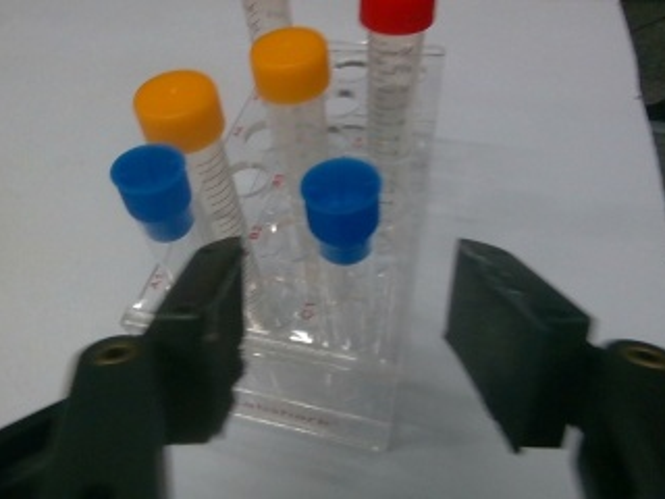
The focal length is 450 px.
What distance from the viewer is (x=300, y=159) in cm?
13.7

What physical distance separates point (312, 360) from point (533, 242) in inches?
5.79

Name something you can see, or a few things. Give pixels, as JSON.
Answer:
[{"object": "clear plastic rack", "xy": [321, 406]}]

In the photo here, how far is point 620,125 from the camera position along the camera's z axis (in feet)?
0.887

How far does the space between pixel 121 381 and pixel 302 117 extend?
0.087m

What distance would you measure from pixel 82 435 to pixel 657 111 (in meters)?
1.445

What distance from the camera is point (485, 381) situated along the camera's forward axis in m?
0.087

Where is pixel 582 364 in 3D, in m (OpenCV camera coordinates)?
(0.038, 0.018, 0.072)

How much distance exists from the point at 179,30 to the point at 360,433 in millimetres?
357

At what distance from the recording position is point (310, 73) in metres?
0.114

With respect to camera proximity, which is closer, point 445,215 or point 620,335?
point 620,335

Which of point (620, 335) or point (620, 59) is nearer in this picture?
point (620, 335)

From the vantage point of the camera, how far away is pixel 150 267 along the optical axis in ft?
0.737

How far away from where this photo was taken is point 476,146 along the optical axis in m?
0.266

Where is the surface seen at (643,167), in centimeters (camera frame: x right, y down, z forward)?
(16.4, -4.3, 24.9)

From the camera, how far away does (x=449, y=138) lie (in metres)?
0.272

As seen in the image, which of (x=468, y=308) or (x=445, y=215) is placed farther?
(x=445, y=215)

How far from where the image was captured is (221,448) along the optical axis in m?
0.171
